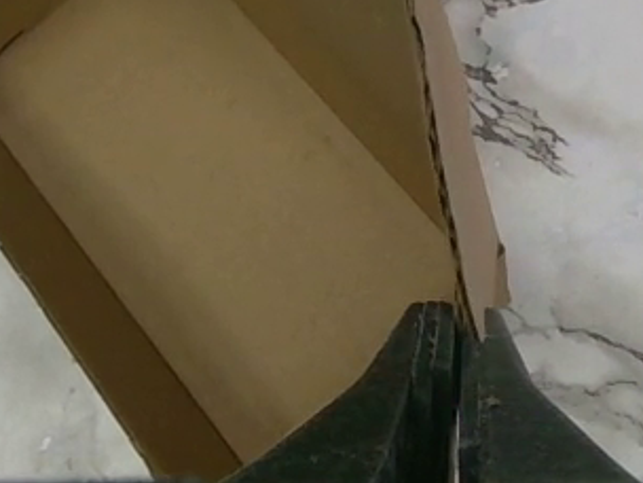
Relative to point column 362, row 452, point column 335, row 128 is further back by 19.8 cm.
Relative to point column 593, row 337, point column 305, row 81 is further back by 3.8 cm.
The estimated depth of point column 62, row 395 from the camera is 29.3 cm.
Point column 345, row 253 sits 27.6 cm from the camera.
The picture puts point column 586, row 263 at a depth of 25.6 cm.
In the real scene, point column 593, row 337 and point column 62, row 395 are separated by 15.8 cm, point to point.
